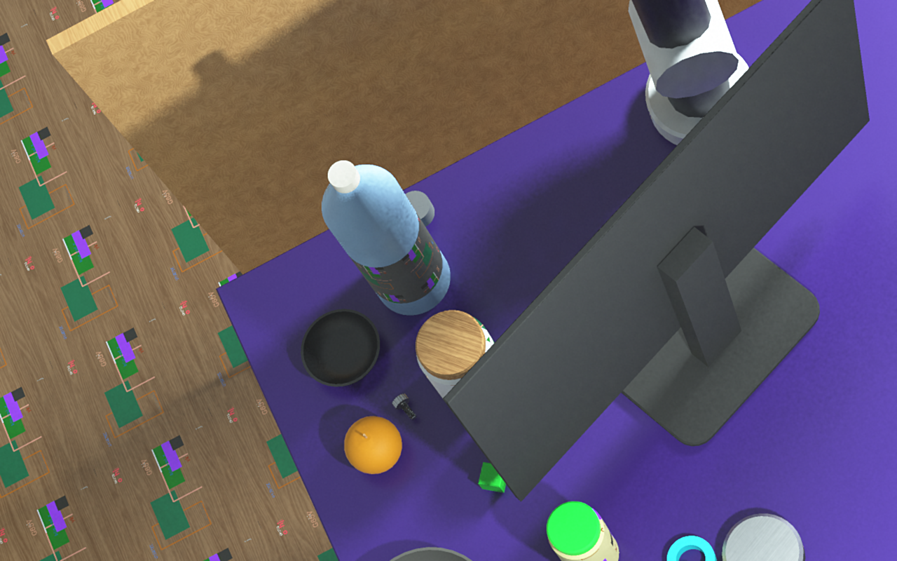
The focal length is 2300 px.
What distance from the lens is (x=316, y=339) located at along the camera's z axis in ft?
8.64

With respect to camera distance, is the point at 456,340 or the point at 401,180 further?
the point at 401,180

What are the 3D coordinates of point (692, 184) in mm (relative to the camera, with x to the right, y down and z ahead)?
(236, -92, 2220)

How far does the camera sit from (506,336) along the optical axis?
2120 mm

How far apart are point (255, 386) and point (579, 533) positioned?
107.6cm

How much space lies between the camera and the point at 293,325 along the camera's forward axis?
2661 millimetres

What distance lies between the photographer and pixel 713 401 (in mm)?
2505

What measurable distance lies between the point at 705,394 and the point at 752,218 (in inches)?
8.63

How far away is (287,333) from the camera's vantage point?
2.66 m

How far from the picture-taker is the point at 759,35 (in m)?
2.66

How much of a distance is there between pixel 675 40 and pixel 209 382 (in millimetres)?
1190

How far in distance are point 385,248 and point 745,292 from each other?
0.41 metres

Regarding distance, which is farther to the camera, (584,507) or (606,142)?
(606,142)

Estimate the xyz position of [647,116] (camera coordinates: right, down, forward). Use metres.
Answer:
(0.230, -0.190, 2.653)

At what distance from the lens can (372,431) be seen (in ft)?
8.30

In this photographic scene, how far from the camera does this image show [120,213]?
3504mm
